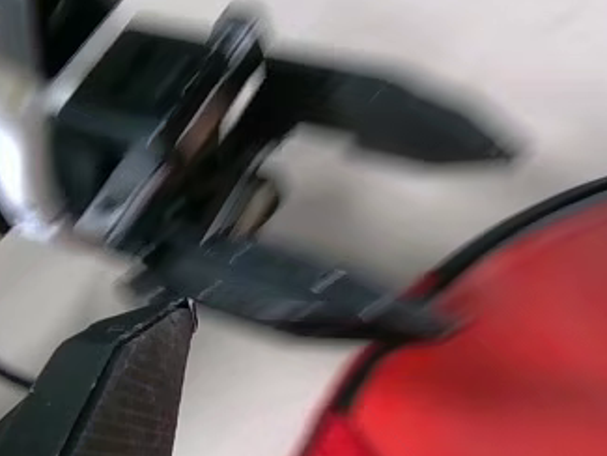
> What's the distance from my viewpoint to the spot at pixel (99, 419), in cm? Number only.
7.1
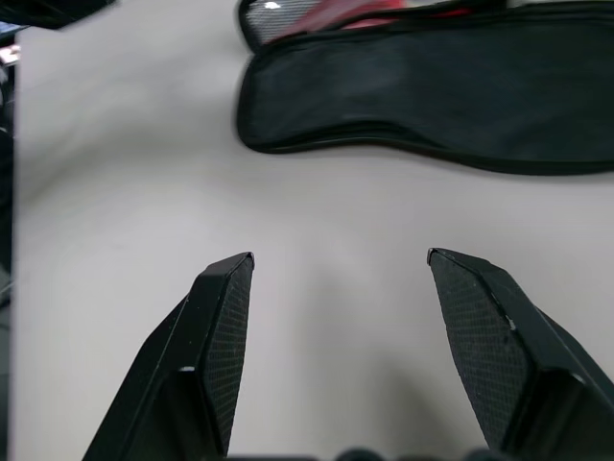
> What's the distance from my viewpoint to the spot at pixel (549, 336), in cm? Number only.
6.3
